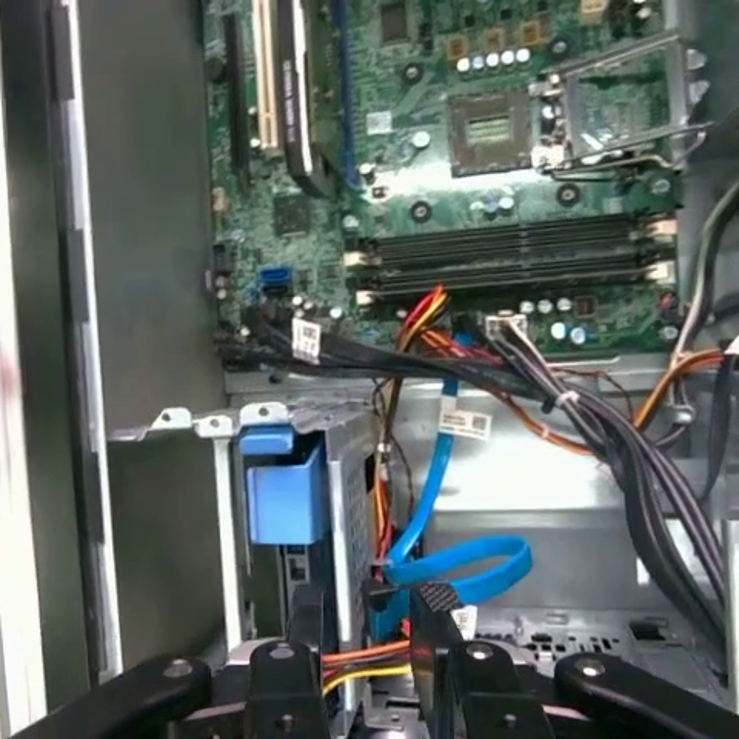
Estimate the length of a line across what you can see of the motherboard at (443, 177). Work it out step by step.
Real size ≈ 24.6 cm
Endpoints: (213, 177), (678, 177)
Size in the image = 678 - 213 = 465 px
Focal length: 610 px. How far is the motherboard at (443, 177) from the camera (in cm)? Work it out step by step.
Depth = focal length · real size / size in the image = 610 · 24.6 / 465 = 32.3 cm
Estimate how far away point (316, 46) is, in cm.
28.1
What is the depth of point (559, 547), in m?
0.332
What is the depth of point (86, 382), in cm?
20.9
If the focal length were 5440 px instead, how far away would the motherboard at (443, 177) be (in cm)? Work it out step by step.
Depth = focal length · real size / size in the image = 5440 · 24.6 / 465 = 287.8 cm
